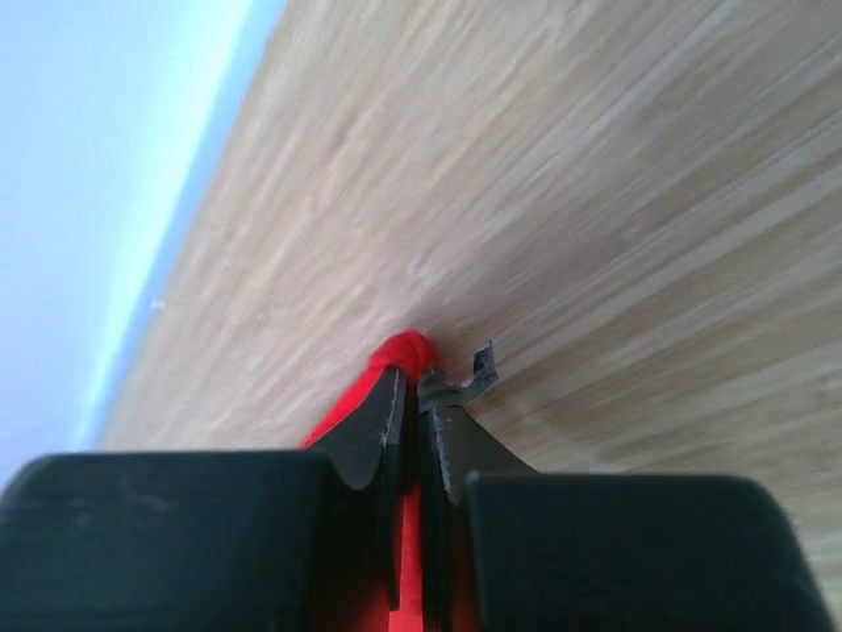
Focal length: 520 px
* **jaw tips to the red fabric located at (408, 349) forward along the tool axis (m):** 0.009
